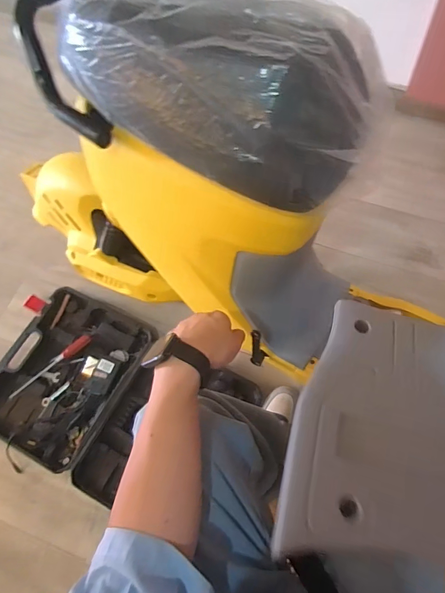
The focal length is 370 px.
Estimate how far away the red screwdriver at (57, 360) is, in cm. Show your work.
Edge pixels: (8, 397), (91, 336)
True size parallel to the image plane ≈ 28.1 cm
Size in pixels = √((91 − 8)² + (397 − 336)²) = 103 px
Depth = focal length × true size / size in pixels = 370 × 28.1 / 103 = 100.9 cm
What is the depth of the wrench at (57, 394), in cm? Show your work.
Edge pixels: (41, 405), (70, 383)
True size parallel to the image plane ≈ 9.8 cm
Size in pixels = √((70 − 41)² + (405 − 383)²) = 36 px
Depth = focal length × true size / size in pixels = 370 × 9.8 / 36 = 100.7 cm
